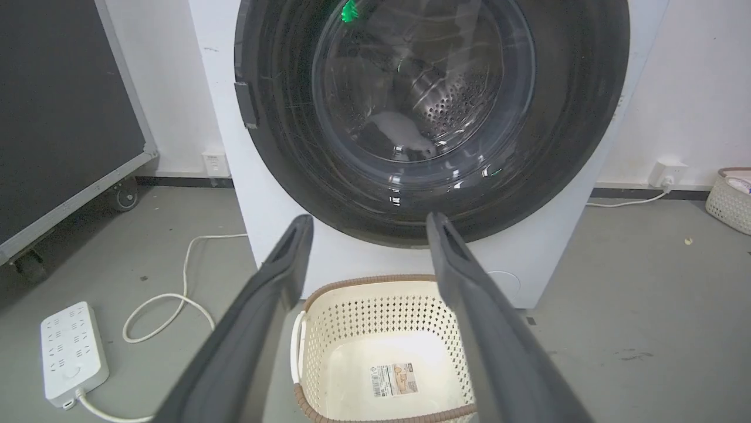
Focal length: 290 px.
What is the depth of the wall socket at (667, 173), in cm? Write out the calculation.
Physical span ≈ 10.5 cm
Edge pixels: (660, 188), (674, 161)
Span in the image = √((674 − 660)² + (188 − 161)²) = 30 px
Distance = focal length × physical span / span in the image = 290 × 10.5 / 30 = 101.5 cm
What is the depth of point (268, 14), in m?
0.341
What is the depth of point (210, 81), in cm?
40.7
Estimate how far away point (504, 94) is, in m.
0.405
